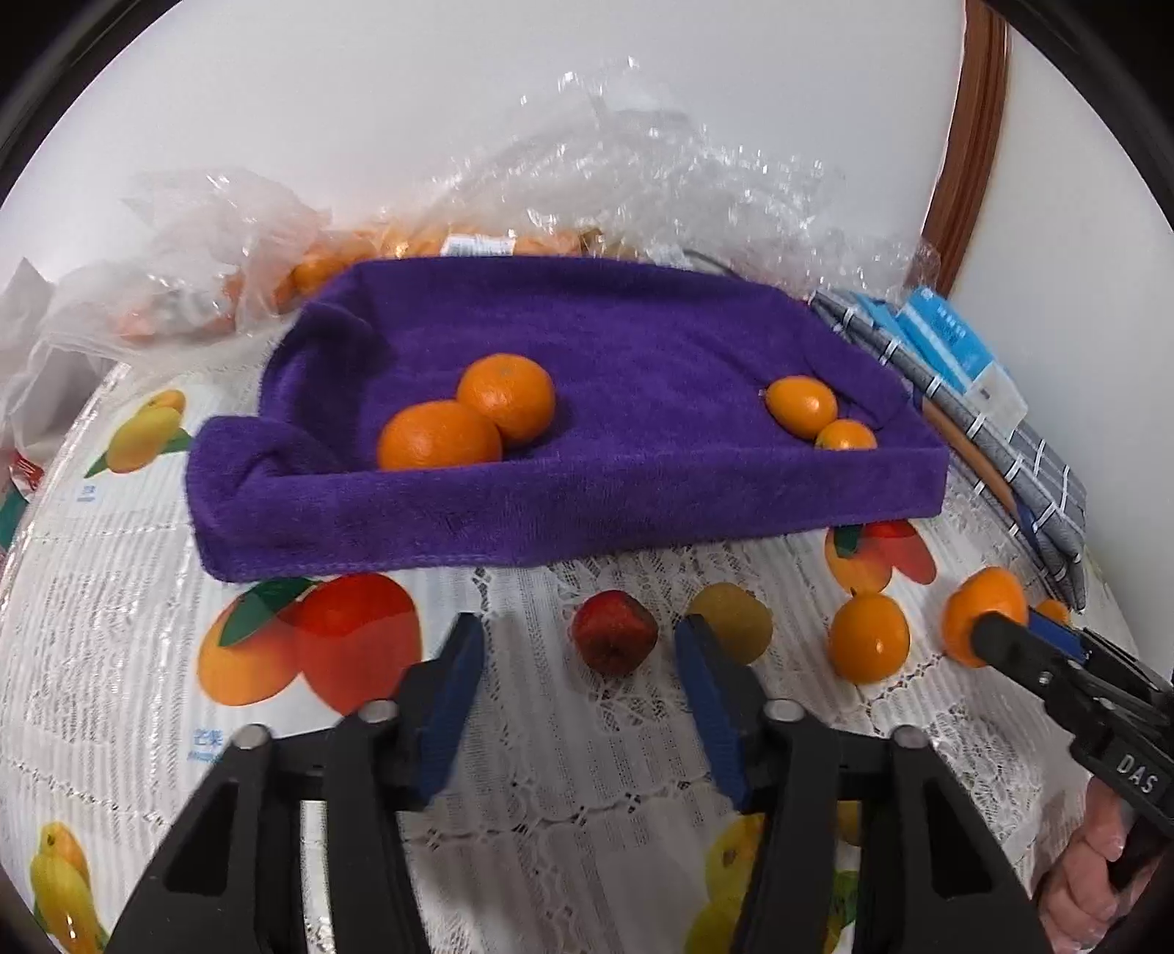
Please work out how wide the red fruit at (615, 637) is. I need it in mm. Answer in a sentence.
To fit around the red fruit at (615, 637), the fingers should spread 24 mm.
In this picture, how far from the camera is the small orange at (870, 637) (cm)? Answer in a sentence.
The camera sees the small orange at (870, 637) at a depth of 12.4 cm.
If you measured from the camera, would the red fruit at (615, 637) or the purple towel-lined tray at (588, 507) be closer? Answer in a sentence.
From the camera's viewpoint, the closer of the red fruit at (615, 637) and the purple towel-lined tray at (588, 507) is the red fruit.
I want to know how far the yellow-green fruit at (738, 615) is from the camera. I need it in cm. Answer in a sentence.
The camera is separated from the yellow-green fruit at (738, 615) by 12.6 cm.
